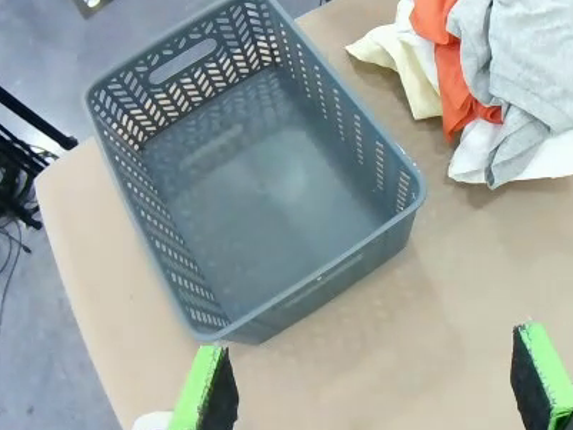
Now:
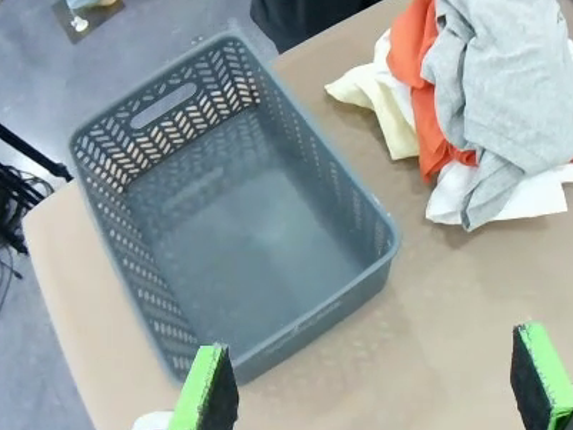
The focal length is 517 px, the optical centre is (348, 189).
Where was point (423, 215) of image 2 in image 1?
[446, 173]
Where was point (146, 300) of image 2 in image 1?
[163, 252]
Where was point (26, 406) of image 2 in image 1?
[32, 380]
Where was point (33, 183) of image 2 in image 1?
[44, 156]
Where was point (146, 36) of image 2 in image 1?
[159, 11]
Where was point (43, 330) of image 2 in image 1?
[51, 304]
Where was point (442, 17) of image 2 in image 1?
out of view
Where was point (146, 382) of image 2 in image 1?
[159, 342]
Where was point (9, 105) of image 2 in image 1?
[20, 79]
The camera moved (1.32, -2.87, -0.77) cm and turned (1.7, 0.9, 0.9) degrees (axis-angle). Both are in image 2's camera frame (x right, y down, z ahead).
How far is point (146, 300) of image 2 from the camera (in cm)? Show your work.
Same point in image 1: (163, 252)
Lens distortion: too large to triangulate
Depth ~ 42.8 cm
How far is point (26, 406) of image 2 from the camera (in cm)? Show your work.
Same point in image 1: (32, 380)
Lens distortion: too large to triangulate
Depth ~ 130.7 cm
